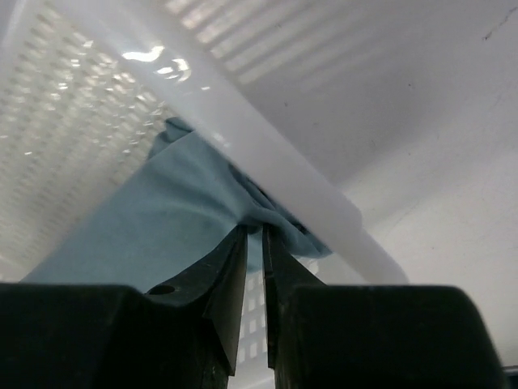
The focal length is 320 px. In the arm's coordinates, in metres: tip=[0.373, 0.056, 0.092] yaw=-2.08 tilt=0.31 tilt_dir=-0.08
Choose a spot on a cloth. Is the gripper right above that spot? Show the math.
Cloth: at (180, 204)
Where the gripper would land: (256, 224)
Error right in the image: about -0.048 m
Error up in the image: about -0.007 m, after correcting for the viewing angle (in raw pixels, the point is above the landing spot)
Image right, in the arm's axes = (cos(yaw), sin(yaw)) = (cos(-2.08), sin(-2.08)) = (-0.487, -0.873)
Image up, in the arm's axes = (-sin(yaw), cos(yaw)) = (0.873, -0.487)
Move = error right * image right + error up * image up = -0.048 * (-0.487, -0.873) + (-0.007) * (0.873, -0.487) = (0.017, 0.045) m
Goal = tip + move = (0.373, 0.056) + (0.017, 0.045) = (0.390, 0.101) m
Length of the move = sqrt(0.017^2 + 0.045^2) = 0.048 m
Lined up (within 0.02 m)? 0.048 >= 0.02, so no
